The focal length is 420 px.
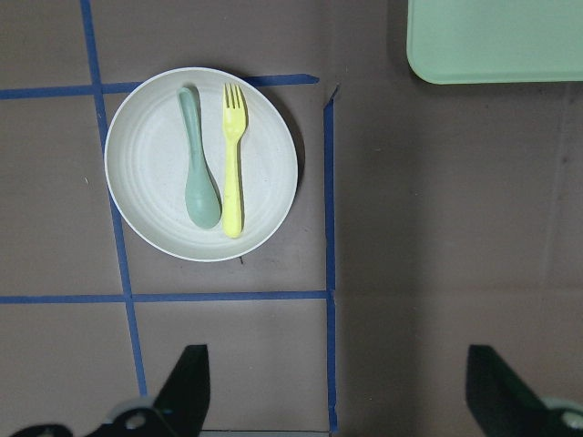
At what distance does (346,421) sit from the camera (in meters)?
0.531

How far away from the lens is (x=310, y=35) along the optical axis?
422 mm

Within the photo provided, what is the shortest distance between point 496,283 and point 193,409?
434mm

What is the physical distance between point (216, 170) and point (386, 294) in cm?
23.8

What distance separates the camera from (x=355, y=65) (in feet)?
1.400

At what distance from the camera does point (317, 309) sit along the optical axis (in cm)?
49.6

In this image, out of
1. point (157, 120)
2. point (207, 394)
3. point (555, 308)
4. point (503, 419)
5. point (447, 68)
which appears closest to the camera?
point (503, 419)

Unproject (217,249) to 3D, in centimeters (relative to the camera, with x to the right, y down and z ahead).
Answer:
(-8.7, 3.4, 47.7)

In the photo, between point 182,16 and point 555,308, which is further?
point 555,308

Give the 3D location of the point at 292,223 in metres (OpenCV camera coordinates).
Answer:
(-0.001, 0.004, 0.473)

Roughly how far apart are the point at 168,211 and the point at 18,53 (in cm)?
22.4

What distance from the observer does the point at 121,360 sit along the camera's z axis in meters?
0.525

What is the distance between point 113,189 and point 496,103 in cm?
40.6

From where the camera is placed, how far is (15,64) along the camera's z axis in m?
0.441

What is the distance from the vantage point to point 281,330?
50.4 centimetres

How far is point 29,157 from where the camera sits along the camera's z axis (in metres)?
0.466

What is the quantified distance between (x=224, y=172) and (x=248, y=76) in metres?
0.103

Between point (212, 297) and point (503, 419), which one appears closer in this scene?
point (503, 419)

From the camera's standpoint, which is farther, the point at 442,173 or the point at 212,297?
the point at 212,297

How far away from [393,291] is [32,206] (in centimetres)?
42.4

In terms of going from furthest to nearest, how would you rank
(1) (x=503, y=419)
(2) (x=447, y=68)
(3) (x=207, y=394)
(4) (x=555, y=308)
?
(4) (x=555, y=308) → (2) (x=447, y=68) → (3) (x=207, y=394) → (1) (x=503, y=419)

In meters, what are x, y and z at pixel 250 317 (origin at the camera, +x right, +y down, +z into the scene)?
(-0.052, 0.116, 0.502)

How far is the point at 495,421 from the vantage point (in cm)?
12.5
